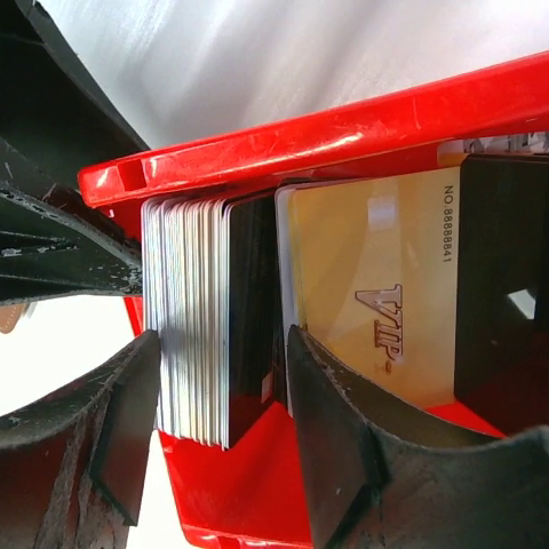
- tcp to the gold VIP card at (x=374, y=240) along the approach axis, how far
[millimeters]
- Around 14 millimetres to go.
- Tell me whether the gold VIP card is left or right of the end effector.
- It's right for the gold VIP card.
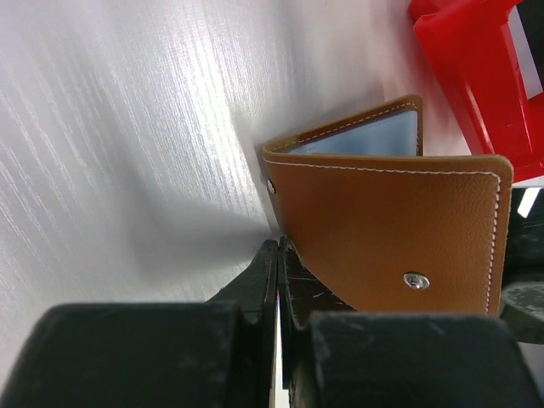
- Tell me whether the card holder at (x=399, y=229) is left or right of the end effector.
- It's right for the card holder.
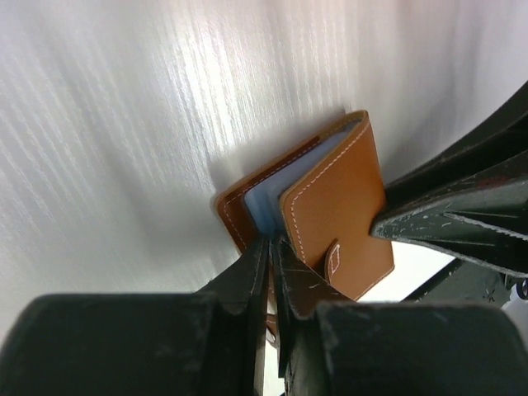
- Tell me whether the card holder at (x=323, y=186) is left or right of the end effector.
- It's right for the card holder.
